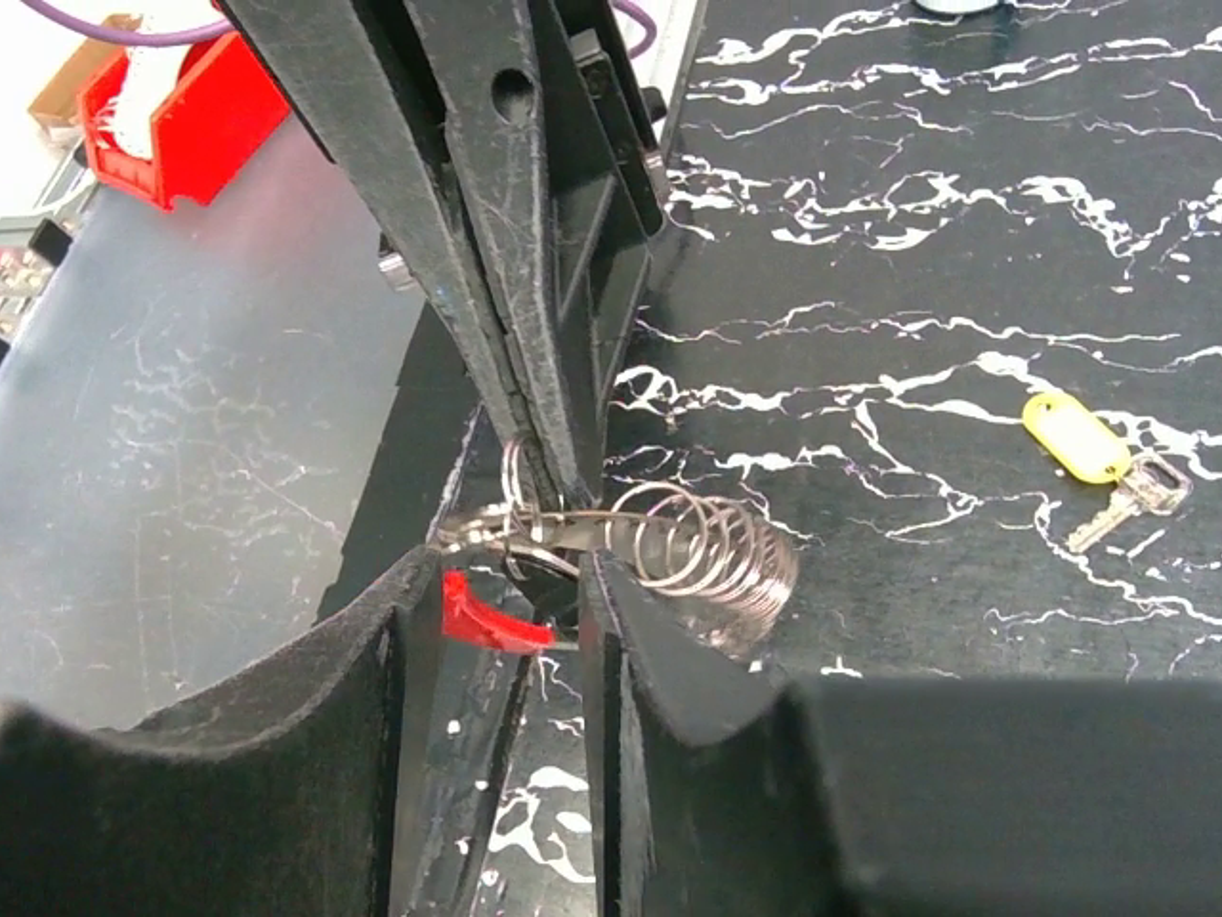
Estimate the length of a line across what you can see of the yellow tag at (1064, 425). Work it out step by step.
Physical size ~ 4.8 cm
Edge pixels: (1034, 395), (1118, 479)
Size in the image = sqrt((1118 - 1034)**2 + (479 - 395)**2) = 119 px
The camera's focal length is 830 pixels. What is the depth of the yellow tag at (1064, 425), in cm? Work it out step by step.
Distance from the camera = focal length * physical size / size in the image = 830 * 4.8 / 119 = 33.5 cm
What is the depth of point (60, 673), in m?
0.477
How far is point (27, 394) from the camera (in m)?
0.618
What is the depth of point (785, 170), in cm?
46.9
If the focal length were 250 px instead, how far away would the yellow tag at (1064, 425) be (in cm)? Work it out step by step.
Distance from the camera = focal length * physical size / size in the image = 250 * 4.8 / 119 = 10.1 cm
